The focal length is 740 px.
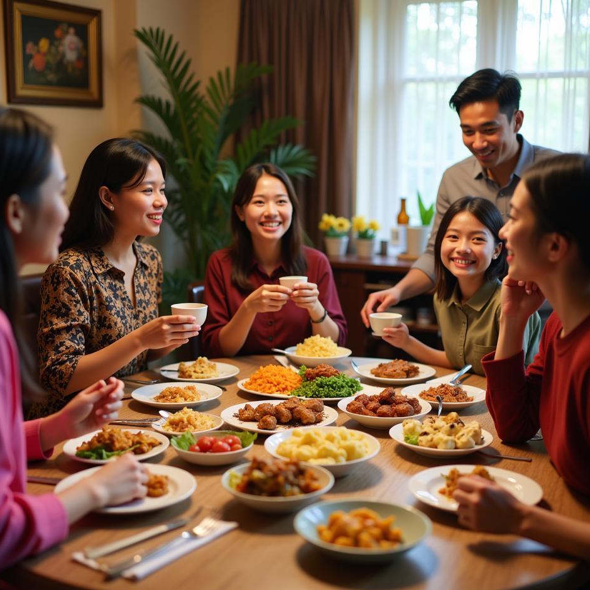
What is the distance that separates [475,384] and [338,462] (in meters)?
0.93

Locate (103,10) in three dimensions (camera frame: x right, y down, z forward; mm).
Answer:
(-1285, -1907, 4950)

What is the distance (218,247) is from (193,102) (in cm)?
105

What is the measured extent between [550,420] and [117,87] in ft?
13.9

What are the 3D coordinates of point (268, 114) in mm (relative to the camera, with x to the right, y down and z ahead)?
(-189, -1297, 5296)

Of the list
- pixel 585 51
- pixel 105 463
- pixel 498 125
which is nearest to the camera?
pixel 105 463

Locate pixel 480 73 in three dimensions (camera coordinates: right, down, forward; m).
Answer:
(0.81, -0.96, 3.23)

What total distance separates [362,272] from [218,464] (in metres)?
3.09

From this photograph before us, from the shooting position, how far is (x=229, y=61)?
552cm

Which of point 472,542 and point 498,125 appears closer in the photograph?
point 472,542

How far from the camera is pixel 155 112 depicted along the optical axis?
16.0ft

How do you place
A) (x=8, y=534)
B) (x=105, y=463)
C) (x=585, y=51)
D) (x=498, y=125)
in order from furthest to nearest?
1. (x=585, y=51)
2. (x=498, y=125)
3. (x=105, y=463)
4. (x=8, y=534)

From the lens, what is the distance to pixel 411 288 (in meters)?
3.25

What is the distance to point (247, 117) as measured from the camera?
535cm

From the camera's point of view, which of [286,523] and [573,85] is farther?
[573,85]

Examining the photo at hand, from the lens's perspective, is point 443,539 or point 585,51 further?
point 585,51

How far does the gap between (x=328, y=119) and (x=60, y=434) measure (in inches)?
150

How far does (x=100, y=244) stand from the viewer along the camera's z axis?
250cm

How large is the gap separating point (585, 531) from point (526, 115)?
13.0 feet

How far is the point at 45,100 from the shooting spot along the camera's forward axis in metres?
4.54

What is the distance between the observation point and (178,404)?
2098mm

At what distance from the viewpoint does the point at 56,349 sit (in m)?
2.24

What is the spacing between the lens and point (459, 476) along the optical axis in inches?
61.7
